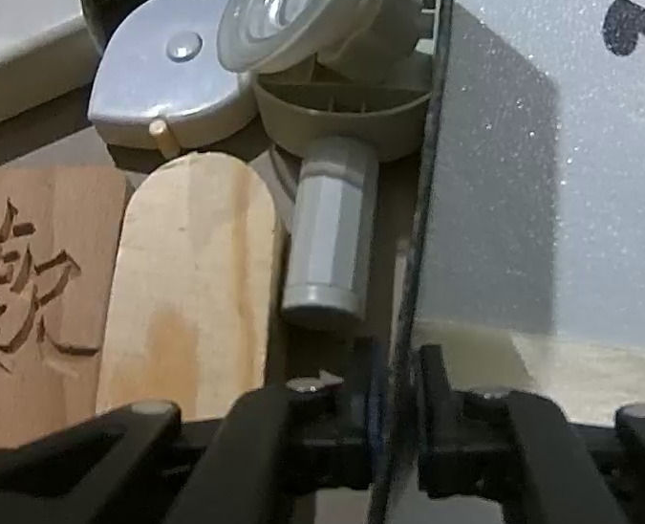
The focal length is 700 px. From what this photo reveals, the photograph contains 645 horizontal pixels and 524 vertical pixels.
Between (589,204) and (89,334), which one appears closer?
(89,334)

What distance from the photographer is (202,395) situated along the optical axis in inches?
6.03

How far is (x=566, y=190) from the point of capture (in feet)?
0.625

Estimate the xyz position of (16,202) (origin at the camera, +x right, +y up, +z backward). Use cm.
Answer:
(-8.4, 1.4, -18.2)

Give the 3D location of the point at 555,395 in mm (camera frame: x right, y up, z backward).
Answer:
(58, -35, -170)

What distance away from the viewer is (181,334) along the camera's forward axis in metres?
0.159

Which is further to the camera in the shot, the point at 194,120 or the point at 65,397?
the point at 194,120

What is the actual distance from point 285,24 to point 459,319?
0.284ft

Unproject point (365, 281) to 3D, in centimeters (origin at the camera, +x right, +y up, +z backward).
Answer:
(1.0, -0.5, -17.0)

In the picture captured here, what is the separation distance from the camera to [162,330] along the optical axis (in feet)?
0.525

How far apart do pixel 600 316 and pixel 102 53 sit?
0.165m

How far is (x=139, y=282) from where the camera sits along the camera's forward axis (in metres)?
0.165

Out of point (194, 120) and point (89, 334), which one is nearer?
point (89, 334)

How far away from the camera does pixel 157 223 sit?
0.171m

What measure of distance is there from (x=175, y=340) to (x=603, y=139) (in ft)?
0.434

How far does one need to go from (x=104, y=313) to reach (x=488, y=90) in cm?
12.7

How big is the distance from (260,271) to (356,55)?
2.26 inches

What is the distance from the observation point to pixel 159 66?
7.78 inches

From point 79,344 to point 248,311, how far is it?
4.3 cm

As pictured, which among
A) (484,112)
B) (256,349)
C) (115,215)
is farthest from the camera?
(484,112)

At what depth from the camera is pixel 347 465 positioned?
0.092 m

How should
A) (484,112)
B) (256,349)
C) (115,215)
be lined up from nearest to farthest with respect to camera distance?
1. (256,349)
2. (115,215)
3. (484,112)

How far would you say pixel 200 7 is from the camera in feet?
0.673
